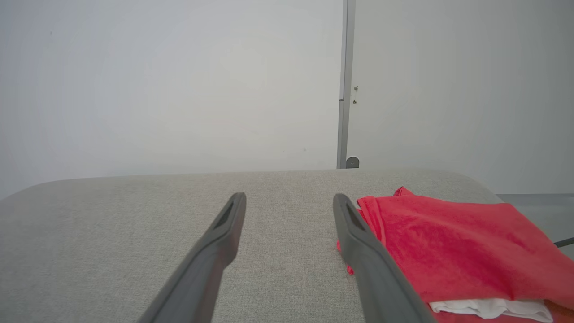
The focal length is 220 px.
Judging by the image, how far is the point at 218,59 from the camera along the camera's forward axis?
59.7 cm

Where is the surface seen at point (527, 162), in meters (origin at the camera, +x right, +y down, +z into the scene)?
(0.831, 0.004, 0.733)

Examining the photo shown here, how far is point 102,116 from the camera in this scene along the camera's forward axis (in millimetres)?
706

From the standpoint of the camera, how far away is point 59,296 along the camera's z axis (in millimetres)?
248

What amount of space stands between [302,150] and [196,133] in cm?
34.2

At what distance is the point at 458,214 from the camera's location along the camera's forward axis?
271mm

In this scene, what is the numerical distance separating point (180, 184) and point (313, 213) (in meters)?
0.281

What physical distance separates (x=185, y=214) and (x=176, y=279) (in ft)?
1.050

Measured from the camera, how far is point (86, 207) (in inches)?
15.85

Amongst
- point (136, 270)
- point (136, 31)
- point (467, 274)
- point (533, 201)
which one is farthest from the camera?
point (533, 201)

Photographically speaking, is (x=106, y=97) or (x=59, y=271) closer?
(x=59, y=271)

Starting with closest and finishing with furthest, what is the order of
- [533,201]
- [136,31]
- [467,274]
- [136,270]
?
[467,274], [136,270], [136,31], [533,201]

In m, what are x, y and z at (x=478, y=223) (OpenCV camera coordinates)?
(0.228, 0.073, 0.258)

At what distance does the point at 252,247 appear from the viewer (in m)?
0.291

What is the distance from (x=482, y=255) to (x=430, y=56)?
0.606 metres

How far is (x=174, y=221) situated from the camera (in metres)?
0.344

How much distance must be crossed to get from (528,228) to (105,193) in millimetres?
684

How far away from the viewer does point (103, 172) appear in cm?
80.6

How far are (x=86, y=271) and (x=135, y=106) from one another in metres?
0.552

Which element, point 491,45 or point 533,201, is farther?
point 533,201

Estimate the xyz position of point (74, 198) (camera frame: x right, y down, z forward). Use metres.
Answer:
(-0.430, 0.076, 0.439)

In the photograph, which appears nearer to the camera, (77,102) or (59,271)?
(59,271)

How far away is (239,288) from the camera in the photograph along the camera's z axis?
24.5 cm
